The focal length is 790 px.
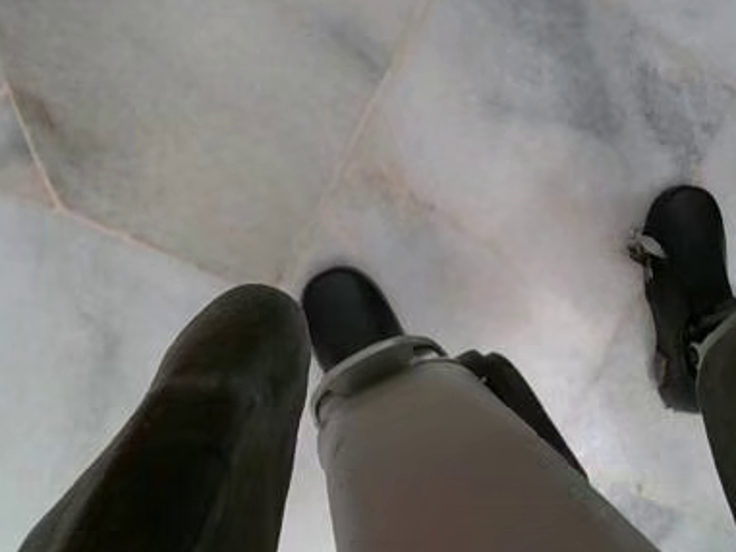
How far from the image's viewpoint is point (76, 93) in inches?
24.19

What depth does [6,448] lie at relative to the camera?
637mm

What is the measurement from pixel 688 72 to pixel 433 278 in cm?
27.7

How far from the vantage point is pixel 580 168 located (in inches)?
25.33

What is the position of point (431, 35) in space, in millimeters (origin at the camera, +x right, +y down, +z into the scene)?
(51, -191, 627)

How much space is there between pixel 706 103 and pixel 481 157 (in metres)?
0.200

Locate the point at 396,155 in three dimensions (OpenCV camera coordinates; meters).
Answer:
(0.024, -0.097, 0.634)

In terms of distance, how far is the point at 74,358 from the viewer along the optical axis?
633 millimetres

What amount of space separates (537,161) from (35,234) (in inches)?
15.58

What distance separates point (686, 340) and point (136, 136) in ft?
1.521

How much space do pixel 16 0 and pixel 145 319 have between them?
24.9 centimetres

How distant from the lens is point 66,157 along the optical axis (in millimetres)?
618

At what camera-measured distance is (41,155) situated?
24.29 inches

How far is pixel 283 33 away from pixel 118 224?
7.62 inches

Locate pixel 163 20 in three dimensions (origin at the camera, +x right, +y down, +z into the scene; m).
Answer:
(-0.152, -0.192, 0.614)

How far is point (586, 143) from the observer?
642 mm

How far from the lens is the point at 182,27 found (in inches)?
24.21

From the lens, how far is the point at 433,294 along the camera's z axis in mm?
647
